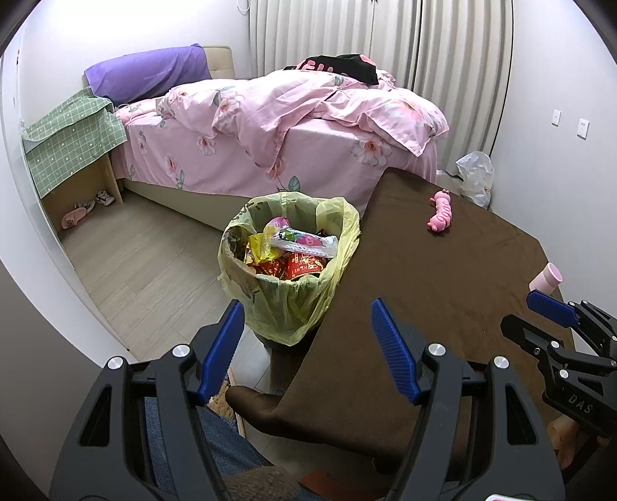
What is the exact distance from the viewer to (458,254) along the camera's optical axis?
356 millimetres

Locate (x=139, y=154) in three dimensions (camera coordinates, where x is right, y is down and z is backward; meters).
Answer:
(-0.960, -0.540, -1.033)

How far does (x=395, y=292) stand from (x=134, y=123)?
1476 mm

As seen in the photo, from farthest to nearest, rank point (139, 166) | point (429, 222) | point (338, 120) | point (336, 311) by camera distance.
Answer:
point (139, 166), point (338, 120), point (429, 222), point (336, 311)

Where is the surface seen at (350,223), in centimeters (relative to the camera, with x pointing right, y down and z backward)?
(6.8, -4.4, -38.5)

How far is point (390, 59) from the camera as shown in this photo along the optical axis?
1.565 metres

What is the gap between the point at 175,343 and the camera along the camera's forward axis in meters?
0.696

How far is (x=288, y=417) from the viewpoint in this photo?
17.2 centimetres

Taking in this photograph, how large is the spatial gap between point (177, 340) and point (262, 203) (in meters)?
0.612

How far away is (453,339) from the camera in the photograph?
0.240 meters

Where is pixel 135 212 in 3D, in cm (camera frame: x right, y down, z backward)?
(-109.3, -23.7, -121.5)

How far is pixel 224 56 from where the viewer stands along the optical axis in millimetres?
1759

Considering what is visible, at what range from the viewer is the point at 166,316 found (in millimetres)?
764

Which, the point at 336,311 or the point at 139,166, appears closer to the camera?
the point at 336,311

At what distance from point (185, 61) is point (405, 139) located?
6.773ft

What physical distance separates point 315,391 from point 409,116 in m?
0.584

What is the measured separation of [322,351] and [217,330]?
6.27 inches

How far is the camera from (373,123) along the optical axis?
1.701ft

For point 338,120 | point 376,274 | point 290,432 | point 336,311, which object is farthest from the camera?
point 338,120

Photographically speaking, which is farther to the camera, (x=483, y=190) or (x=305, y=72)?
(x=483, y=190)

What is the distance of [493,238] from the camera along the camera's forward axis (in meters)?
0.414

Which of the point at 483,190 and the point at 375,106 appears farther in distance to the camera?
the point at 483,190

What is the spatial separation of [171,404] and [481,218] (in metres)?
0.629
